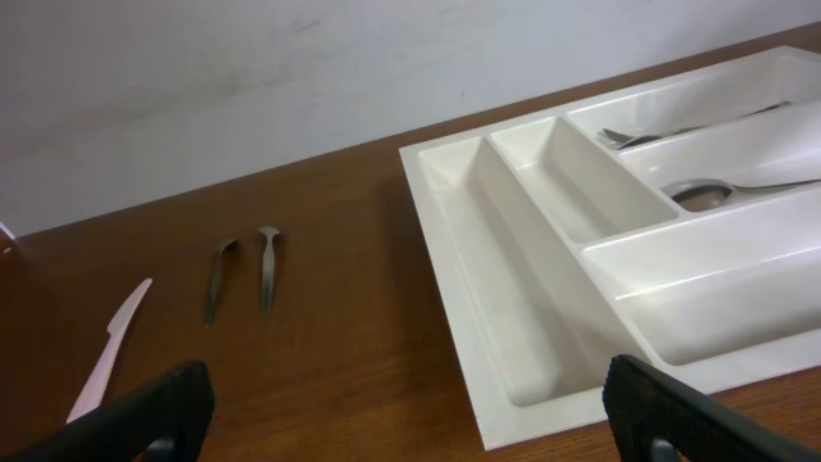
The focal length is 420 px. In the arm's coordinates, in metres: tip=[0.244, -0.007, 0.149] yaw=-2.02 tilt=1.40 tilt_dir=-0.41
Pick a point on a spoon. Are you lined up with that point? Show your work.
Spoon: pixel (699, 194)
Going straight down, the gripper lands: below the picture
Error right in the picture: about 0.217 m
Error up in the picture: about 0.243 m
Picture right, in the arm's axes = (cos(yaw), sin(yaw)) = (cos(-2.02), sin(-2.02)) = (-0.434, -0.901)
Picture up, in the arm's axes = (-sin(yaw), cos(yaw)) = (0.901, -0.434)
Move = error right * picture right + error up * picture up = 0.217 * (-0.434, -0.901) + 0.243 * (0.901, -0.434) = (0.125, -0.301) m
Target = tip + move = (0.244, -0.007) + (0.125, -0.301) = (0.369, -0.308) m
Distance to move = sqrt(0.125^2 + (-0.301)^2) = 0.326 m
Lined up (within 0.02 m)? 0.326 >= 0.02, so no
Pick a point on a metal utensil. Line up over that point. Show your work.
Metal utensil: pixel (228, 244)
Going straight down, the gripper lands: below the picture
Error right in the picture: about -0.243 m
Error up in the picture: about 0.310 m
Picture right, in the arm's axes = (cos(yaw), sin(yaw)) = (cos(-2.02), sin(-2.02)) = (-0.434, -0.901)
Picture up, in the arm's axes = (-sin(yaw), cos(yaw)) = (0.901, -0.434)
Move = error right * picture right + error up * picture up = -0.243 * (-0.434, -0.901) + 0.310 * (0.901, -0.434) = (0.385, 0.084) m
Target = tip + move = (0.244, -0.007) + (0.385, 0.084) = (0.629, 0.077) m
Distance to move = sqrt(0.385^2 + 0.084^2) = 0.394 m
Lined up before the move (within 0.02 m)? 0.394 >= 0.02, so no
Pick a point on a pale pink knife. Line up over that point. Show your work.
Pale pink knife: pixel (90, 398)
Going straight down, the gripper lands: below the picture
Error right in the picture: about -0.296 m
Error up in the picture: about 0.130 m
Picture right, in the arm's axes = (cos(yaw), sin(yaw)) = (cos(-2.02), sin(-2.02)) = (-0.434, -0.901)
Picture up, in the arm's axes = (-sin(yaw), cos(yaw)) = (0.901, -0.434)
Move = error right * picture right + error up * picture up = -0.296 * (-0.434, -0.901) + 0.130 * (0.901, -0.434) = (0.246, 0.210) m
Target = tip + move = (0.244, -0.007) + (0.246, 0.210) = (0.490, 0.203) m
Distance to move = sqrt(0.246^2 + 0.210^2) = 0.323 m
Lined up before the move (within 0.02 m)? 0.323 >= 0.02, so no
